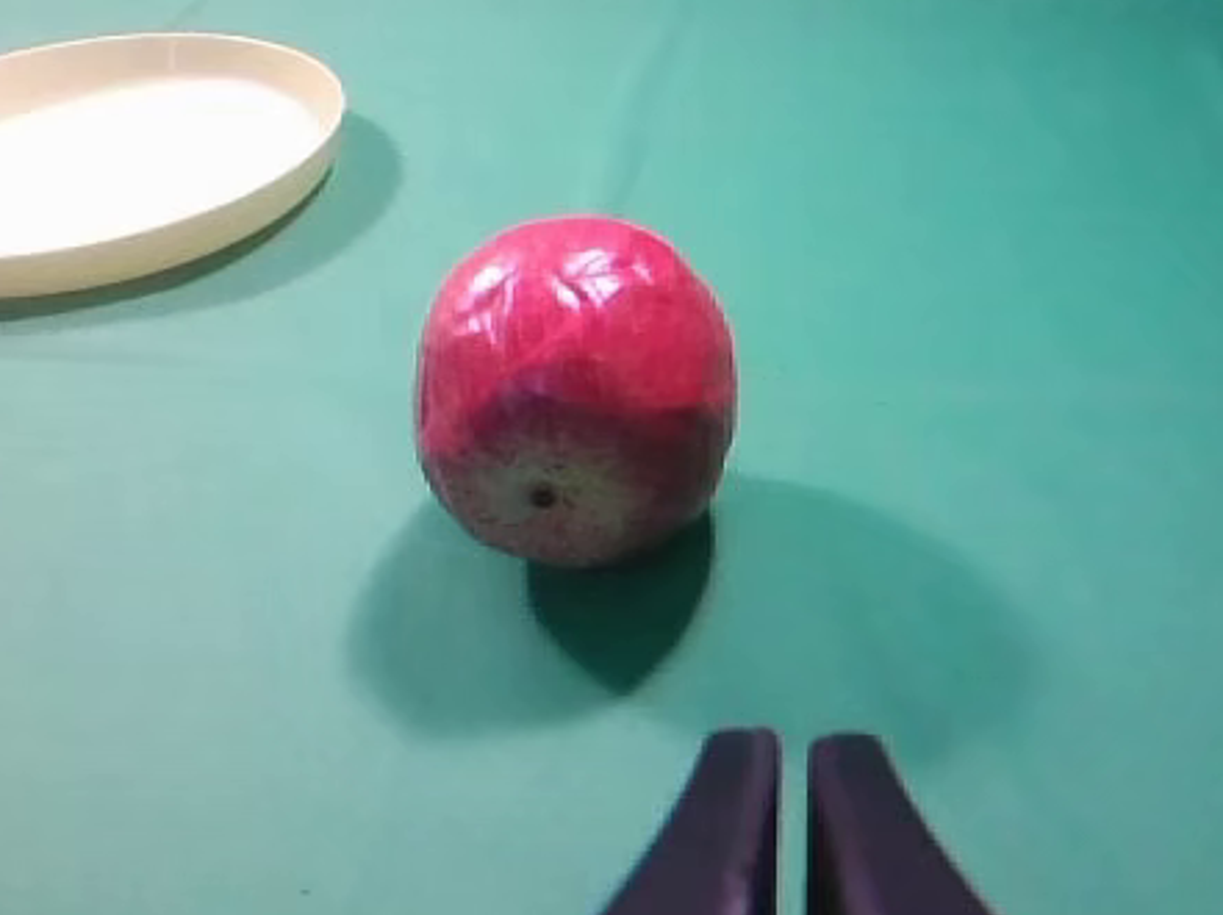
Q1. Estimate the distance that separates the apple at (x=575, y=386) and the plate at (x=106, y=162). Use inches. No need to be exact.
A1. My estimate is 13 inches.

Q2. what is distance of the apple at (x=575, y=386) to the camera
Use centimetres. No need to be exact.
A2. Approximately 29 centimetres.

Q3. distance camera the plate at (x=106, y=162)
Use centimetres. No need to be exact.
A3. 52 centimetres or so.

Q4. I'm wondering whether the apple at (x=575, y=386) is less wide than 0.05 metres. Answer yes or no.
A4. no

